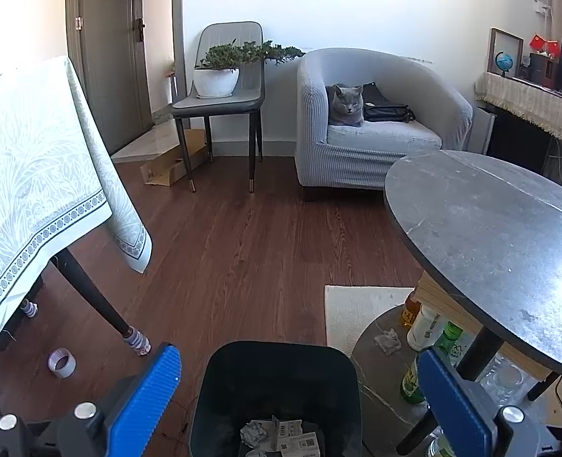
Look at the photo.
**Let me know the depth of point (291, 159). Give it in m.**
The camera is separated from point (291, 159) by 1.80 meters.

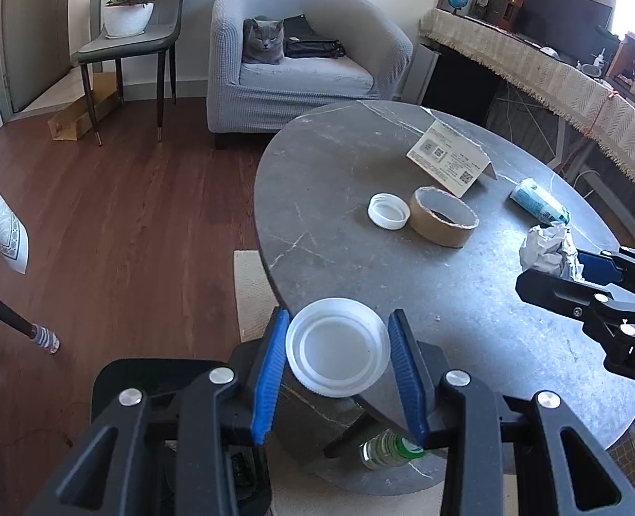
**Let me know the depth of point (299, 177). Give it in m.**
The camera is separated from point (299, 177) by 0.25 meters.

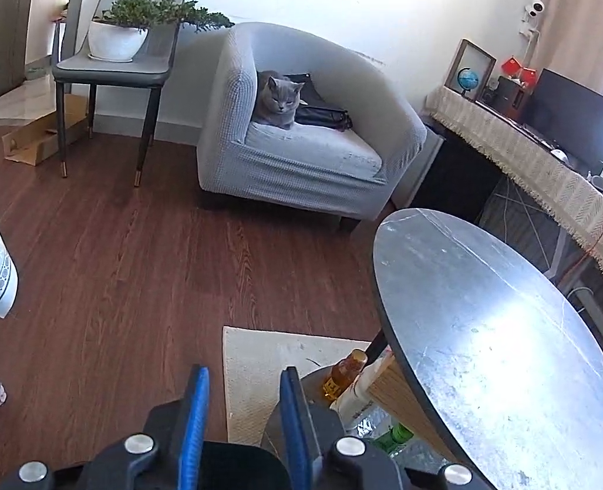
**Let me know the depth of point (77, 272). Give it in m.**
The camera is separated from point (77, 272) by 0.82 meters.

